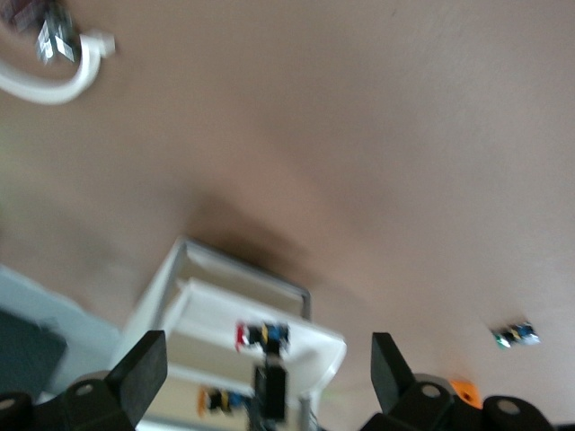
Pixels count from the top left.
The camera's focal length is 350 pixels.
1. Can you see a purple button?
No
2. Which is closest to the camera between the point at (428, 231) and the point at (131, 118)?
The point at (131, 118)
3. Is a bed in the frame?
No
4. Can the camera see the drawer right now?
Yes
